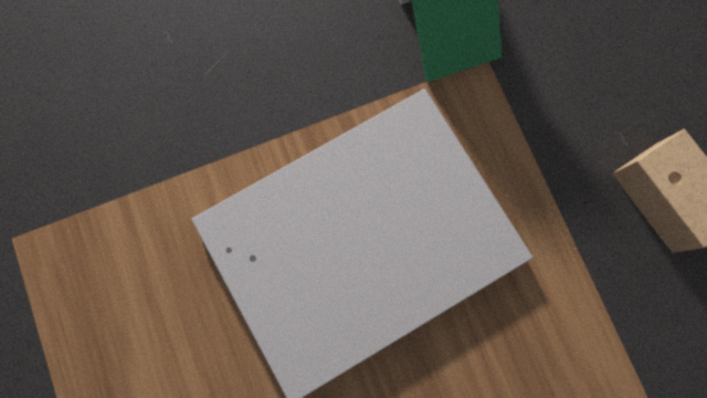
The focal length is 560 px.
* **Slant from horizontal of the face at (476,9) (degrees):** 47 degrees
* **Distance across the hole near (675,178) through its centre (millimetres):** 10 millimetres
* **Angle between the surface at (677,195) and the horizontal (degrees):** 0 degrees
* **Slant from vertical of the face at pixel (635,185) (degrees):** 0 degrees
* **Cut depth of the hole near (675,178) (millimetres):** 4 millimetres
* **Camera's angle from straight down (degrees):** 11 degrees
